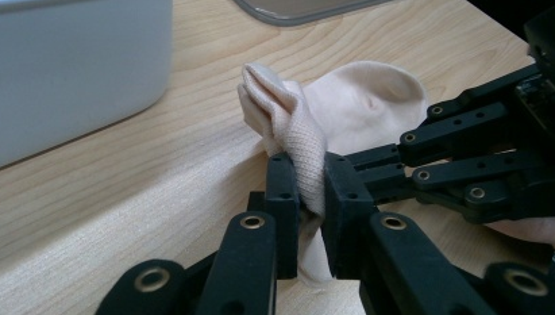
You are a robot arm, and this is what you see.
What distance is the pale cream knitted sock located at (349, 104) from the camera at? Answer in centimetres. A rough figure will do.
19 cm
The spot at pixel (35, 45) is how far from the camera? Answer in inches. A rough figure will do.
4 in
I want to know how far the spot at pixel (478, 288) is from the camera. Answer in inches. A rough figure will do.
2 in
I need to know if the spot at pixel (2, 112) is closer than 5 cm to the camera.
no
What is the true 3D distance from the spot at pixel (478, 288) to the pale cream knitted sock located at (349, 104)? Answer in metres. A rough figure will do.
0.15 m
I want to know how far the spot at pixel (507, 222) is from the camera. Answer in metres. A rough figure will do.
0.13 m
